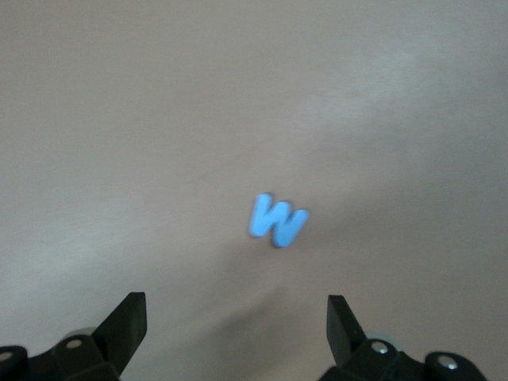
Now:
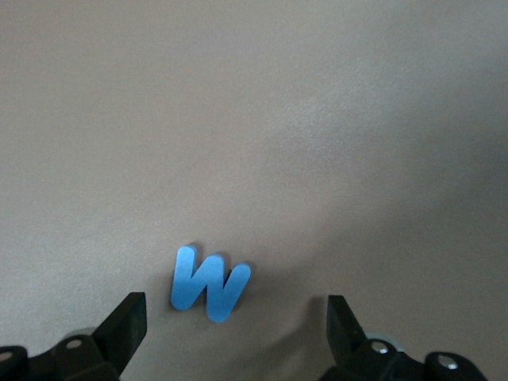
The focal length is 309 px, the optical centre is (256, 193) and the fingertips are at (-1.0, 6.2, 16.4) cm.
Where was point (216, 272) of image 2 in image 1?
[282, 213]
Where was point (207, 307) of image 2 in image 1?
[275, 235]
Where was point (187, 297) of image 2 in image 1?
[261, 227]
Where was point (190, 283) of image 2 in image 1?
[264, 219]
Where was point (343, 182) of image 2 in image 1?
[375, 160]
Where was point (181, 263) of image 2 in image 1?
[259, 205]
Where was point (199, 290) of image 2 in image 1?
[270, 223]
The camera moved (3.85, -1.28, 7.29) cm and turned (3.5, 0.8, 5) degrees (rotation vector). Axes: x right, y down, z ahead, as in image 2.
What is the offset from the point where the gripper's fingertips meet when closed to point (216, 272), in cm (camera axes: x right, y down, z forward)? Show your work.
Match in image 1: (282, 213)
Lens distortion: small
With the camera's turn undone = (282, 213) rotated by (-3.5, -0.8, -5) degrees = (280, 230)
Disparity in x = 280 - 216 = 64 px
Pixels from centre = 280 - 256 = 24 px
Depth = (focal length * move right - pixels from centre * move ahead) / disparity = (309 * 3.85 - 24 * 7.29) / 64 = (1189.65 - 174.96) / 64 = 1014.69 / 64 = 15.9 cm
Right of the camera = (x - centre x) * depth / focal length = (216 - 256) * 15.9 / 309 = -2.1 cm
Down from the camera = (y - centre y) * depth / focal length = (272 - 193) * 15.9 / 309 = 4.1 cm
From the fingertips = (right, down, depth) - fingertips = (-2.1, 4.1, 15.9) - (-1.0, 6.2, 16.4) = (-1.1, -2.1, -0.5) cm
Would closing now pinch that exact spot? no
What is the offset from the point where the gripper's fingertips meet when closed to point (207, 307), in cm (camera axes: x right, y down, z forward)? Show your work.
Match in image 1: (275, 235)
Lens distortion: small
With the camera's turn undone = (275, 235) rotated by (-3.5, -0.8, -5) degrees = (275, 253)
Disparity in x = 275 - 207 = 68 px
Pixels from centre = 275 - 256 = 19 px
Depth = (focal length * move right - pixels from centre * move ahead) / disparity = (309 * 3.85 - 19 * 7.29) / 68 = (1189.65 - 138.51) / 68 = 1051.14 / 68 = 15.5 cm
Right of the camera = (x - centre x) * depth / focal length = (207 - 256) * 15.5 / 309 = -2.5 cm
Down from the camera = (y - centre y) * depth / focal length = (307 - 193) * 15.5 / 309 = 5.7 cm
From the fingertips = (right, down, depth) - fingertips = (-2.5, 5.7, 15.5) - (-1.0, 6.2, 16.4) = (-1.5, -0.5, -0.9) cm
Would closing now pinch that exact spot? yes
